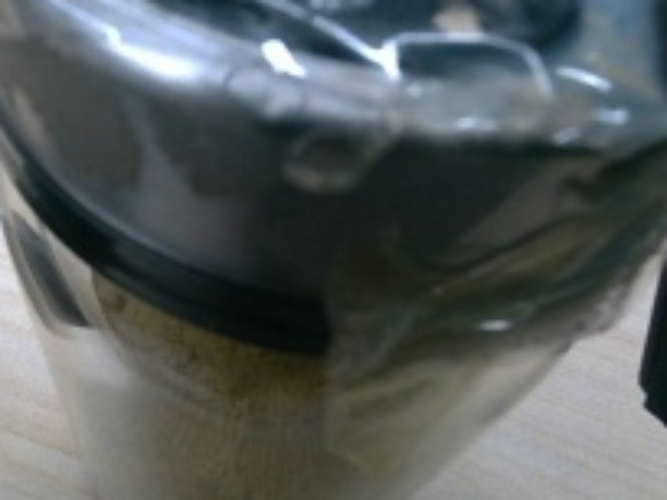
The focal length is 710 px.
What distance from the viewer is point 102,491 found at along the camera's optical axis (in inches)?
5.67

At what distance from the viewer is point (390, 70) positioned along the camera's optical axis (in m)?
0.04

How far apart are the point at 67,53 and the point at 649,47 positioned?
36 millimetres

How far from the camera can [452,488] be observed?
0.17 meters

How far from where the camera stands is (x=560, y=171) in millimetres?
43

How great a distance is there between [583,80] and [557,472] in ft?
0.50

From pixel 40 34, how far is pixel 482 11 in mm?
28

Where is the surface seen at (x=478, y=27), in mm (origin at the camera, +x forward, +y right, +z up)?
(44, 9, 14)

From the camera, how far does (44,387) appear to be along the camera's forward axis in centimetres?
16.5

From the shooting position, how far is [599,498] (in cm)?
17.8

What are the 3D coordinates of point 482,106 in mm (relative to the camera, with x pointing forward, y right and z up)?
(41, 8, 8)

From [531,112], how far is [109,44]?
0.03m

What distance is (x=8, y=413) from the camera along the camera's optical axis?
16.0 centimetres

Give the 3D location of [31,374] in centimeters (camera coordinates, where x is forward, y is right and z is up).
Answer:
(16.6, -7.3, -3.0)

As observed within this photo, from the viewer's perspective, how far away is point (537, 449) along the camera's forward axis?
18.1cm

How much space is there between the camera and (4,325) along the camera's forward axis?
0.561 feet
